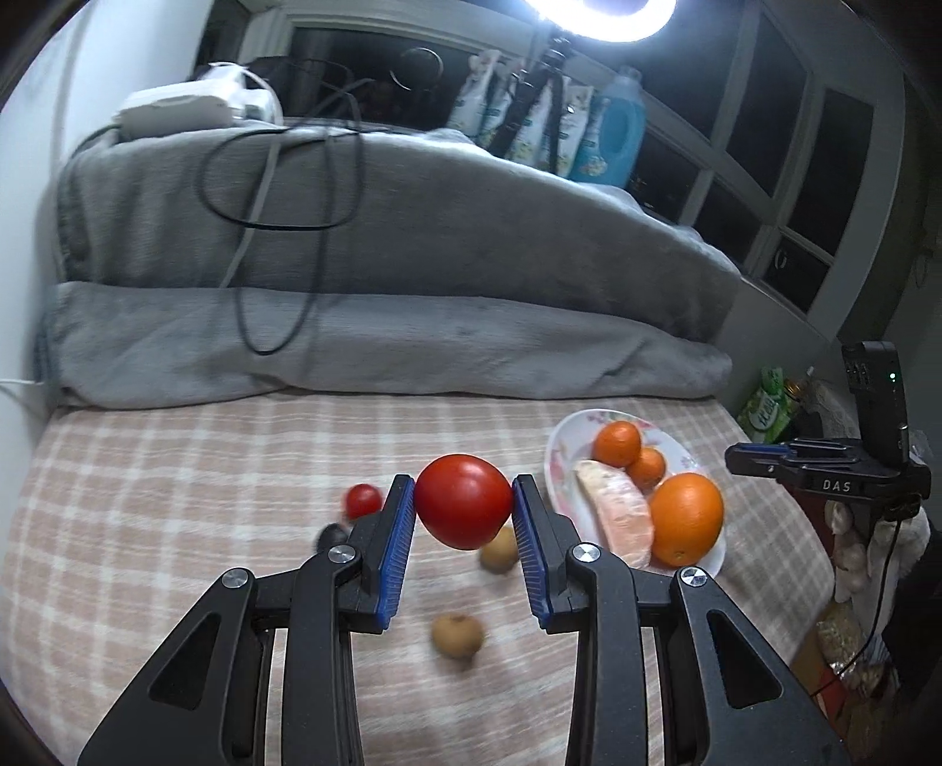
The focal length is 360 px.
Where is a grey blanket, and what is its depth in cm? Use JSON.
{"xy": [518, 347], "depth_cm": 33.5}
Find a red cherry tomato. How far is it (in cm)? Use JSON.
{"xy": [463, 498], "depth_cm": 10.5}
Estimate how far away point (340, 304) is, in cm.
26.9
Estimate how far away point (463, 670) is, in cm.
15.4
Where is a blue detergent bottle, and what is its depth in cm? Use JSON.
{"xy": [610, 147], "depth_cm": 55.3}
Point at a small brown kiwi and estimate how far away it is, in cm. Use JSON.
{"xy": [456, 634], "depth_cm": 15.4}
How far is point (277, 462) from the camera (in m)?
0.224
